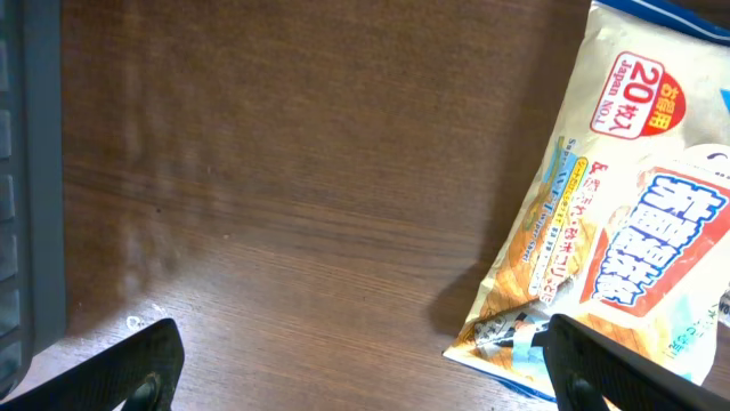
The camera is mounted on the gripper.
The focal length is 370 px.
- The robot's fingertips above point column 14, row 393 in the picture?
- Yes.
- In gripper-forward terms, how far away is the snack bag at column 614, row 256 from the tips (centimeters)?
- Estimated 9.1 centimeters.
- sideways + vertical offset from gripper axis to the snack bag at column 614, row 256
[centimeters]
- Move 13.1 centimeters right and 3.6 centimeters down.
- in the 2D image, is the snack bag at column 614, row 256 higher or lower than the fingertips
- In the 2D image, the snack bag at column 614, row 256 appears higher than the fingertips.
